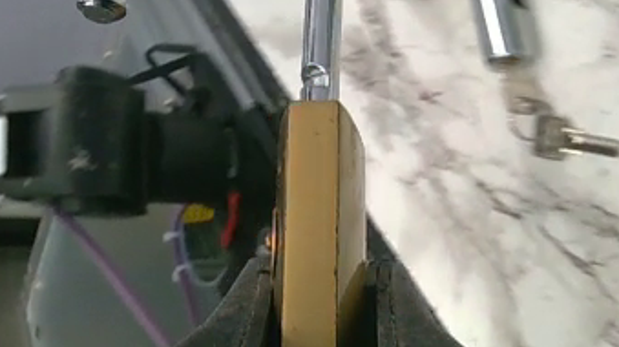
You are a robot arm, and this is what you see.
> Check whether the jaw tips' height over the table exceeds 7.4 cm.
Yes.
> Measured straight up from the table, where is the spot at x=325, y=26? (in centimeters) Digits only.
17.8
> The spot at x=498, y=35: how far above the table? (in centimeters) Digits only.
1.9
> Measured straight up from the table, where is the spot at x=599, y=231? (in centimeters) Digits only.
0.0
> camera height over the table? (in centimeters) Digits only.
25.1
